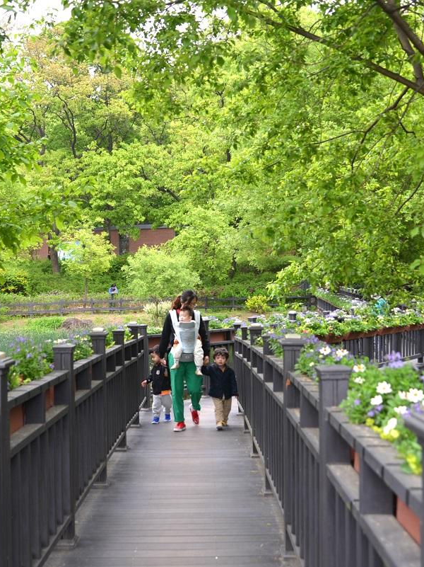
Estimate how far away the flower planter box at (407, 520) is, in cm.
235.4
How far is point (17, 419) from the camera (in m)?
4.125
